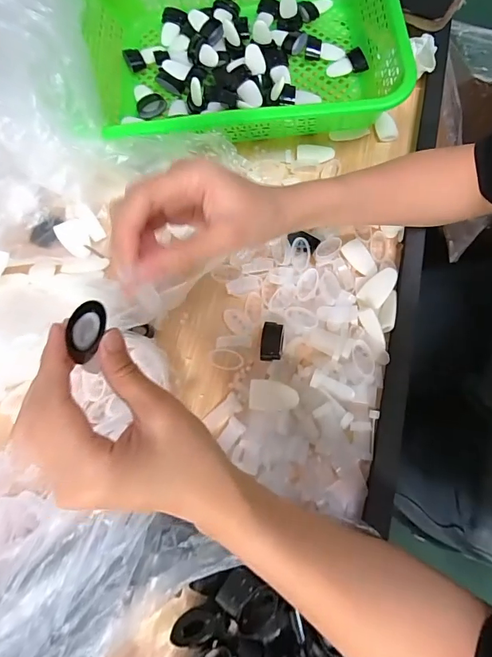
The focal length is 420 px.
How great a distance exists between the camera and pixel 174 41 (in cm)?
48.7

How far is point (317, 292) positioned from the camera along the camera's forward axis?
403mm

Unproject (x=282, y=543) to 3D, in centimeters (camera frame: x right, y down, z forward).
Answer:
(2.7, 12.1, 28.8)

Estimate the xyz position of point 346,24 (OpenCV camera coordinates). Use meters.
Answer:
(0.129, -0.395, 0.453)

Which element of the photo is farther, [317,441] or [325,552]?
[317,441]

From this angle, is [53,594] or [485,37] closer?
[53,594]

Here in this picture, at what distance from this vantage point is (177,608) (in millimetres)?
388

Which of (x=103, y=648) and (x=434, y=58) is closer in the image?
(x=103, y=648)

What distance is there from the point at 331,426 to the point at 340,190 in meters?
0.20

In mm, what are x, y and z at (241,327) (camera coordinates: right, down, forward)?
(1, -7, 405)

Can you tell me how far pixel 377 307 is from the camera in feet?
1.25

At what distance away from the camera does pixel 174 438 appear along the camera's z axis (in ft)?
0.87

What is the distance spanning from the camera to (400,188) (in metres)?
0.32

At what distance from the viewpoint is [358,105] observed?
349 millimetres

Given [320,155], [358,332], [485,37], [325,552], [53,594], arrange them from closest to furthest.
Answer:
1. [325,552]
2. [53,594]
3. [358,332]
4. [320,155]
5. [485,37]

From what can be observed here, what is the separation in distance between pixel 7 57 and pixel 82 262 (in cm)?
19.6

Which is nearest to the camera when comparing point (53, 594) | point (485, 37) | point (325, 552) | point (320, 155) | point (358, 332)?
point (325, 552)

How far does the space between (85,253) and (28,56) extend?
0.18 metres

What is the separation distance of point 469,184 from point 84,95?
1.166ft

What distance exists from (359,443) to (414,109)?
36.4cm

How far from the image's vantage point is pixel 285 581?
0.963ft

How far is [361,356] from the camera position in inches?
15.22

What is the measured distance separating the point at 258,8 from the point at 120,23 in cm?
18.0
